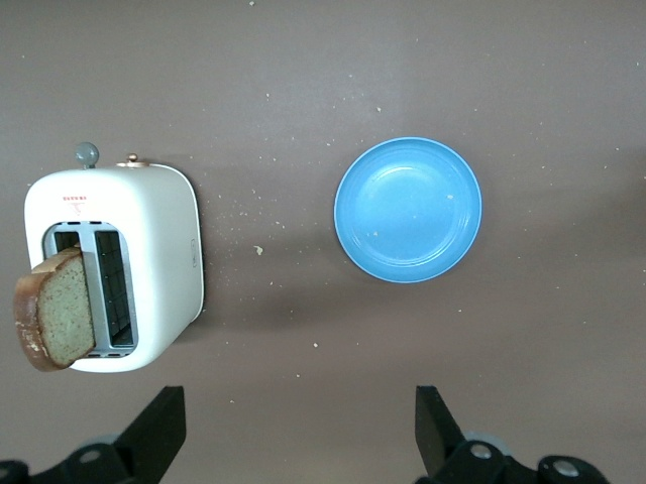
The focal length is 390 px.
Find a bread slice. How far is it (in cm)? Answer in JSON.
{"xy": [52, 313], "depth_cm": 35.8}
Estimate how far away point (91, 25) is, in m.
0.500
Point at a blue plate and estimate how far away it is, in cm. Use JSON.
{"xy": [409, 201], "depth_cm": 54.1}
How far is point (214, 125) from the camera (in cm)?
52.5
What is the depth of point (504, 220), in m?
0.554
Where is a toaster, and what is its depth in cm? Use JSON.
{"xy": [128, 212], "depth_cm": 38.9}
